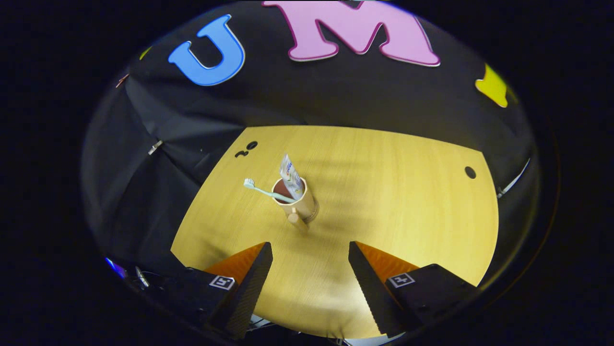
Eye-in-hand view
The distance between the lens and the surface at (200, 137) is 25.6 inches.
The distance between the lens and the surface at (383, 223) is 12.5 inches.
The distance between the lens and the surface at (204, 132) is 25.3 inches.
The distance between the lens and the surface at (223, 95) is 17.4 inches.
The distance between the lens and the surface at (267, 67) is 12.4 inches.
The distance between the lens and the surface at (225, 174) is 21.5 inches.
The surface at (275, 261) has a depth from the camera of 12.5 inches.
